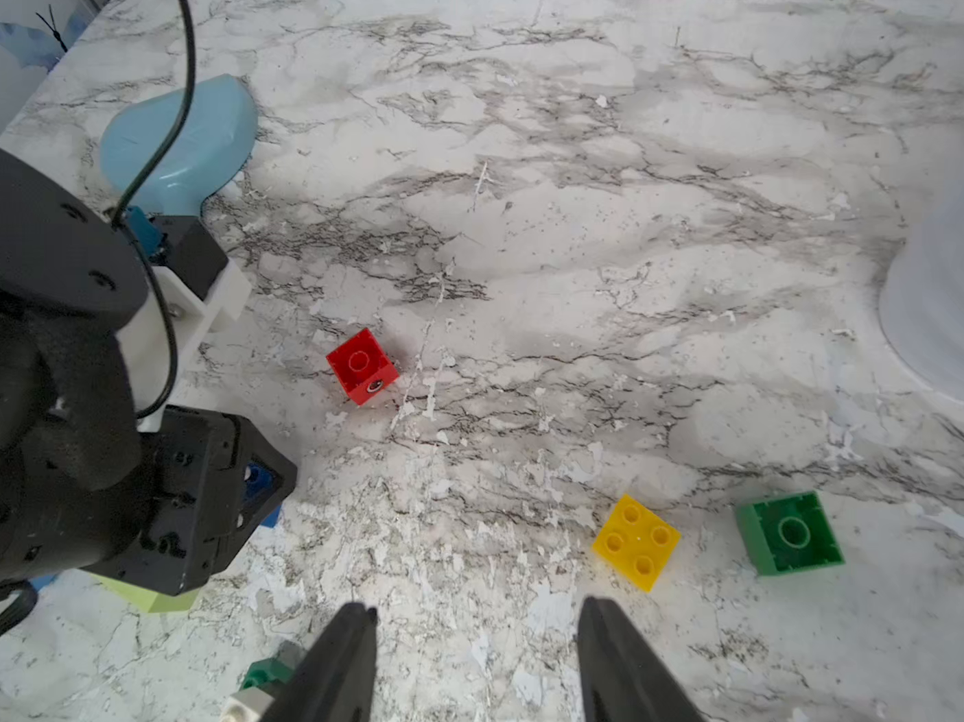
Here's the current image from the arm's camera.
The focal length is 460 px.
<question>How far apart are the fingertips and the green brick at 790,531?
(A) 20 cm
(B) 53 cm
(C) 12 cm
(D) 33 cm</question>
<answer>(A)</answer>
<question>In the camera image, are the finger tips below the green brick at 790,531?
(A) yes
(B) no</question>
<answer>(A)</answer>
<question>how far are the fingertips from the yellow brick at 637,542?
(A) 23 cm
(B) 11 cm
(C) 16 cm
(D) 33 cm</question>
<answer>(C)</answer>
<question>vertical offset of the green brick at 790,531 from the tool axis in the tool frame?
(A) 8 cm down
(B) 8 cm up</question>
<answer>(A)</answer>
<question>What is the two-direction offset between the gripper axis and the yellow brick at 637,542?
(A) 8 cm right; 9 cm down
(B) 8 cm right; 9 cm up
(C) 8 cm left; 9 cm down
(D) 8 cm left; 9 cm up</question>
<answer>(A)</answer>
